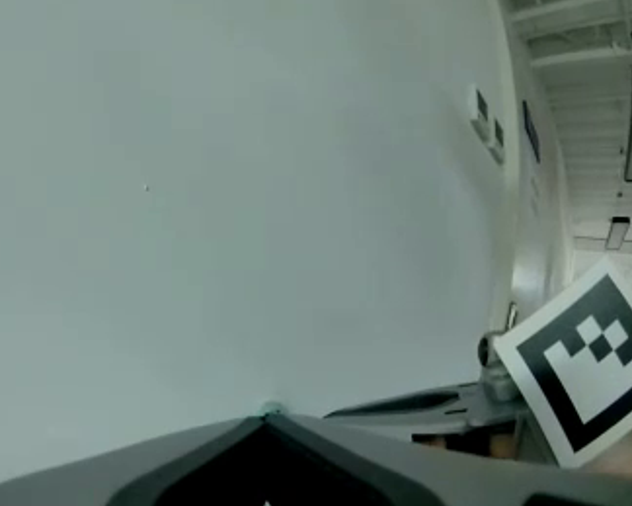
Could you estimate how far the point at column 201, row 73 is from the camera?
17.4 cm from the camera.
Which of these is closer to the viewer: the point at column 137, row 112 or the point at column 336, row 47?
It looks like the point at column 137, row 112 is nearer.
What distance is there between the point at column 336, row 47 and the point at column 262, row 233?
It comes to 20.4 cm.
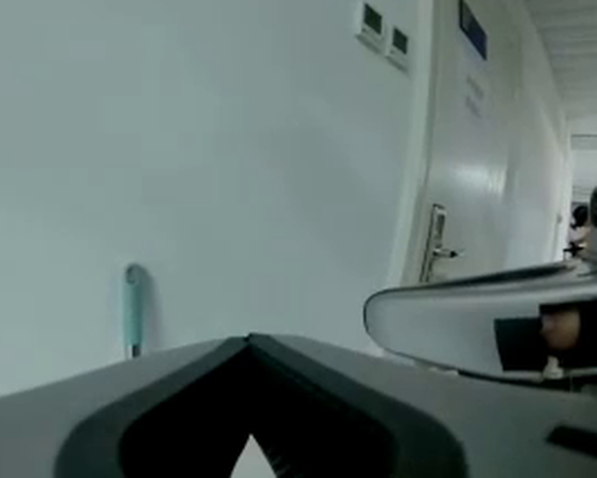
Could you estimate how far the point at column 126, row 261 is from the camera?
38.8 cm from the camera.
Which of these is closer to the viewer: the point at column 241, row 306 or the point at column 566, row 131?
It looks like the point at column 241, row 306 is nearer.
What distance is there between the point at column 241, row 306 and the point at column 126, row 261?
It comes to 20.3 cm.
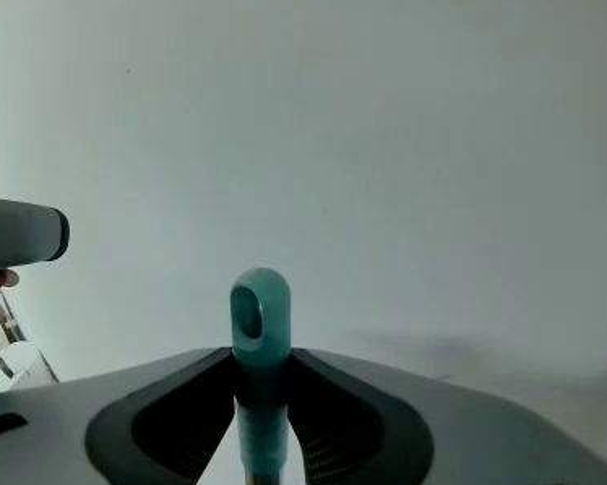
Could you estimate how far the point at column 357, row 326 is from the camera?
15.5 cm from the camera.
Which of these is closer to the viewer: the point at column 283, row 273 or the point at column 156, row 257?
It looks like the point at column 283, row 273 is nearer.
What distance is there between the point at column 370, row 203 and the point at column 130, row 91?
It comes to 20.4 cm.
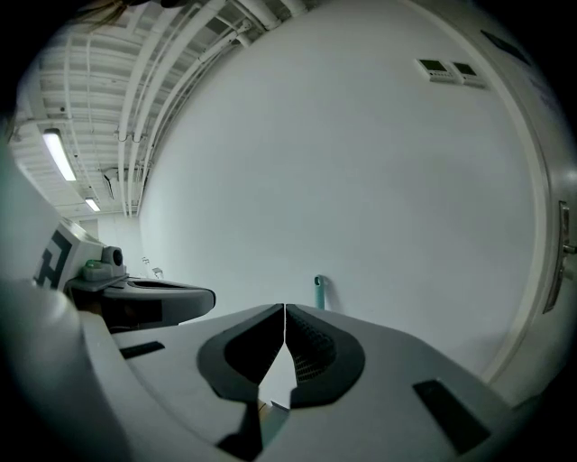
Could you estimate how far the point at column 312, row 228 is from the camera?
32.1 cm from the camera.
What distance is there between the point at column 303, row 186 and the point at column 297, row 249?
It comes to 15.9 cm.
